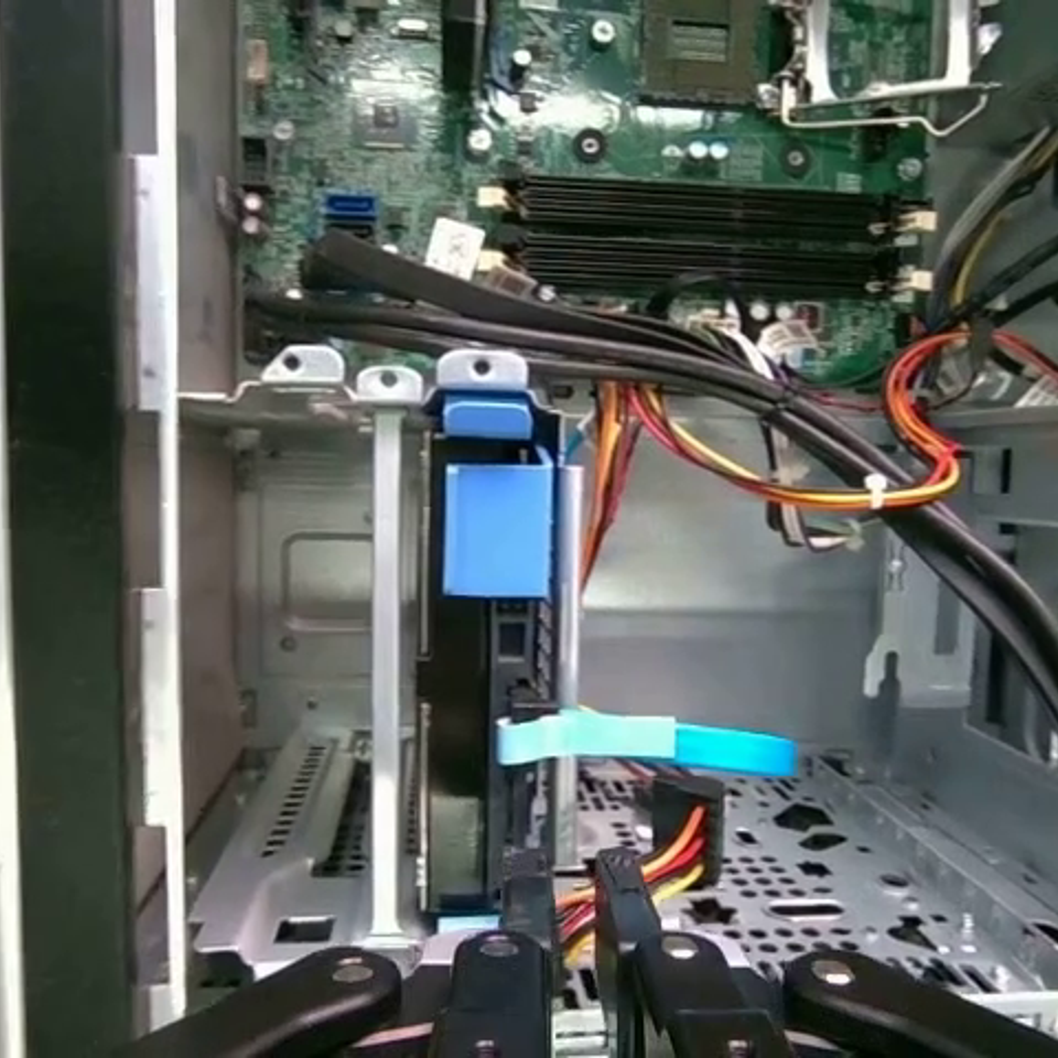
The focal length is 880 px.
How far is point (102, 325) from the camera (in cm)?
14.7
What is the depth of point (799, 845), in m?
0.28
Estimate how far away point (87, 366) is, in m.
0.15
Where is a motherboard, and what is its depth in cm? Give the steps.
Pixel: (596, 153)
Endpoints: (240, 112), (902, 203)
Apparent span = √((902 - 240)² + (203 - 112)²) = 668 px
Physical span ≈ 23.2 cm
Distance = focal length × physical span / apparent span = 880 × 23.2 / 668 = 30.6 cm
